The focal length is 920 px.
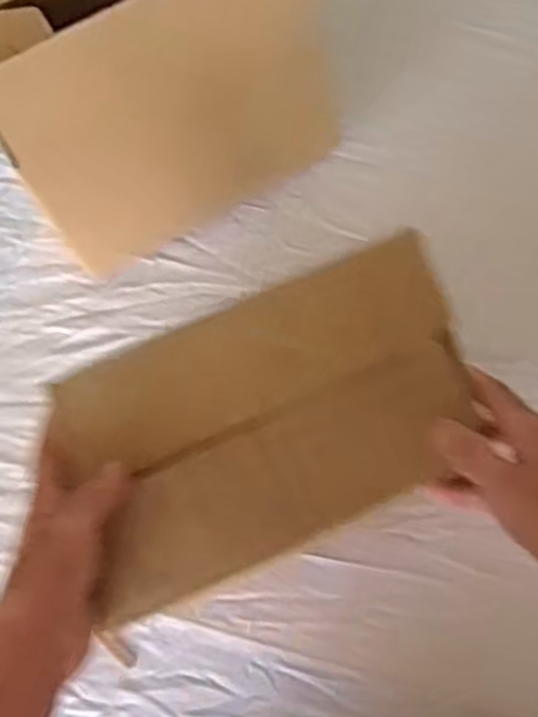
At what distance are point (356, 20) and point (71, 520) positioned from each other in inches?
18.37

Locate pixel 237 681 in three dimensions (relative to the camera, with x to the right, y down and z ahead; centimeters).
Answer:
(-2.1, 21.9, 63.6)

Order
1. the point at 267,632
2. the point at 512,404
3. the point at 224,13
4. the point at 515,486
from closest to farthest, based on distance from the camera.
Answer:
the point at 515,486 < the point at 512,404 < the point at 224,13 < the point at 267,632

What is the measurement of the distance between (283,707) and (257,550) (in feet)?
0.610

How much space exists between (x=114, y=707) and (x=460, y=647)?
0.784ft

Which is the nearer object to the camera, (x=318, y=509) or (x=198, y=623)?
(x=318, y=509)

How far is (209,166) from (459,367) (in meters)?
0.295

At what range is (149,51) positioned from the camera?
57.6cm

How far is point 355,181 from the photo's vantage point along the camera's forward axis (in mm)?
745

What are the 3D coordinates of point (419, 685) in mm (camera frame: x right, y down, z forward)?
(102, 222, 624)

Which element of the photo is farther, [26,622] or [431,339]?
[431,339]

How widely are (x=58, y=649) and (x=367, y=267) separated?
0.246m

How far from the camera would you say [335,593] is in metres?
0.642

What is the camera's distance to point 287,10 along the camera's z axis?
1.949ft

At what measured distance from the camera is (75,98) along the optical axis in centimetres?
57.8

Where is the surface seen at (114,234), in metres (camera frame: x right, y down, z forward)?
(-0.116, -0.094, 0.707)

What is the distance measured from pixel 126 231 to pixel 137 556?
30.0 centimetres

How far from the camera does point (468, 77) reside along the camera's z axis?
0.747m

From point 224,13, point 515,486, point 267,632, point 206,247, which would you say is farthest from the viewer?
point 206,247

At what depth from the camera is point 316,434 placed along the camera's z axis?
19.67 inches

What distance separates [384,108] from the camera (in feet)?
2.476

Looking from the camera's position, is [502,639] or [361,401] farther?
[502,639]

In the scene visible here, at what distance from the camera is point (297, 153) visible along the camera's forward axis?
727 mm
